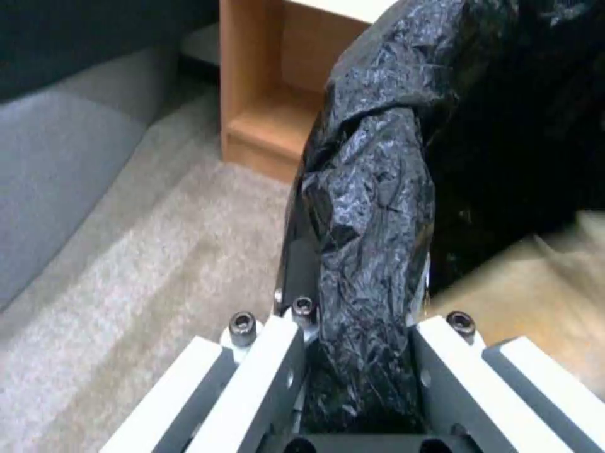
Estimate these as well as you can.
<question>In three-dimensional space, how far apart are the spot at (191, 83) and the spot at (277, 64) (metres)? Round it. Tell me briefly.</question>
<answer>Best guess: 0.29 m.</answer>
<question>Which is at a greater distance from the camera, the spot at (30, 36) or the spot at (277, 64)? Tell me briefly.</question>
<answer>The spot at (277, 64) is the more distant one.</answer>
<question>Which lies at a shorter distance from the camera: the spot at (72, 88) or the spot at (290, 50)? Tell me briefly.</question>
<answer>The spot at (72, 88) is closer.</answer>
